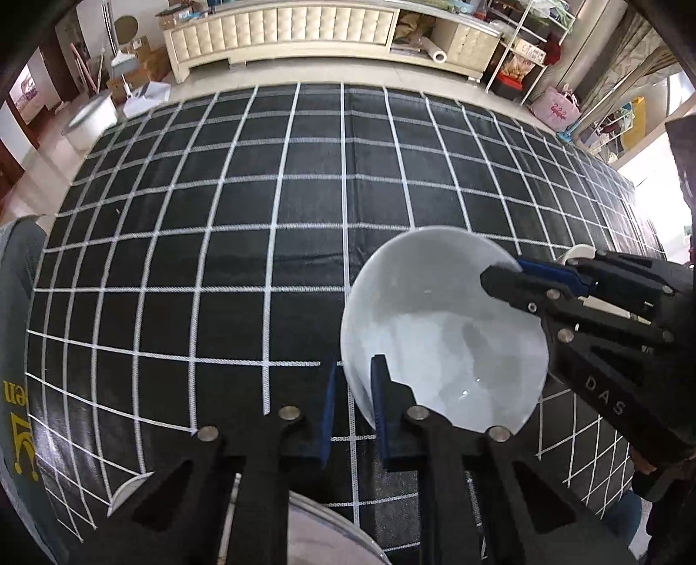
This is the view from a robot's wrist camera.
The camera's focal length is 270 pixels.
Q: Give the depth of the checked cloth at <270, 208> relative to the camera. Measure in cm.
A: 18.3 centimeters
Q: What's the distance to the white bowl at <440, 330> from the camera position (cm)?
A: 15.4 centimeters
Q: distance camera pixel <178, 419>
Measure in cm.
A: 13.1 centimeters
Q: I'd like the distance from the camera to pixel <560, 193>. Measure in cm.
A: 24.1 centimeters
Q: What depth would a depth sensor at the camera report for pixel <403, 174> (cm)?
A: 20.8 centimeters
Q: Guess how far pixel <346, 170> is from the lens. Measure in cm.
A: 20.2 centimeters
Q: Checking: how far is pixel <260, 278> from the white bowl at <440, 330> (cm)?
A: 11.8 centimeters
